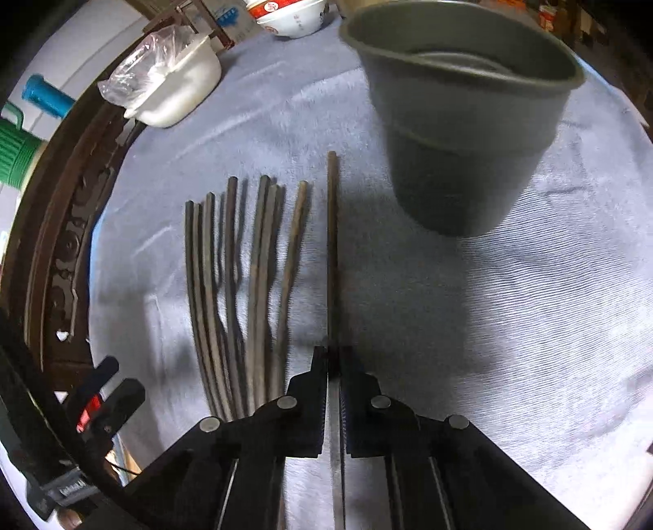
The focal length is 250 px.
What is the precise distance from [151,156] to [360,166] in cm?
34.8

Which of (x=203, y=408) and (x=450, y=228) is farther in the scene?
(x=203, y=408)

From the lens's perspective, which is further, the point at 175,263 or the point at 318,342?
the point at 175,263

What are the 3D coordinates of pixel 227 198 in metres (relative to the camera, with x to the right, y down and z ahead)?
(-0.078, -0.067, 0.170)

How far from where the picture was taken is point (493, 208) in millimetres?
84

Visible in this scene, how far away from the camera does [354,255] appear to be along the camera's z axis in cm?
13.5

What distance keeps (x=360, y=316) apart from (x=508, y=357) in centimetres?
8.1

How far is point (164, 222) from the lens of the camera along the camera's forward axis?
21.1 cm

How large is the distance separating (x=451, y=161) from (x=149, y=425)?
0.30 metres

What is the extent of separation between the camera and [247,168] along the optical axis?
0.18 m

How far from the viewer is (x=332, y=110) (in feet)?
0.54

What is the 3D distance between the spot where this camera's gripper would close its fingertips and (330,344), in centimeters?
0.7

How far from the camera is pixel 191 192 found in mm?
203

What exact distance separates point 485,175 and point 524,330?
83 mm

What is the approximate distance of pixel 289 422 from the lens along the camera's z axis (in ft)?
0.24

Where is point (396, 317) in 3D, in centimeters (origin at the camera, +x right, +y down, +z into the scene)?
(3.3, 1.5, 12.2)

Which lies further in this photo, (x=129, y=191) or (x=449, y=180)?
(x=129, y=191)

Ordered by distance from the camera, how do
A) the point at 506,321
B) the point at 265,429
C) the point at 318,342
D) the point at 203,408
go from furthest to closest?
the point at 203,408 > the point at 318,342 > the point at 506,321 > the point at 265,429

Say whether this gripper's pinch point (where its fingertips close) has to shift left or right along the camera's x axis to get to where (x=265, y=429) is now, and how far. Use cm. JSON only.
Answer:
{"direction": "left", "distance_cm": 2.1}

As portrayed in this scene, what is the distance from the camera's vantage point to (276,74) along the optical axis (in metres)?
0.21

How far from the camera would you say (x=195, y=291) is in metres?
0.17

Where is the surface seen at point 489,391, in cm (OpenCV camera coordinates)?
(7.9, 5.2, 9.8)

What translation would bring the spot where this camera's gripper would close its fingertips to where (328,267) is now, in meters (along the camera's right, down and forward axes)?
(-0.002, -0.047, 0.010)

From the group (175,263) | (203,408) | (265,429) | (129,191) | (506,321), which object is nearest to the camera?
(265,429)

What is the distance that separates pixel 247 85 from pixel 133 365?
35.2cm

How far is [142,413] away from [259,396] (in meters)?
0.17

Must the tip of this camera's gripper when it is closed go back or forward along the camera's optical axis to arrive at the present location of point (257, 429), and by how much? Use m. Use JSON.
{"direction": "back", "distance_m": 0.062}
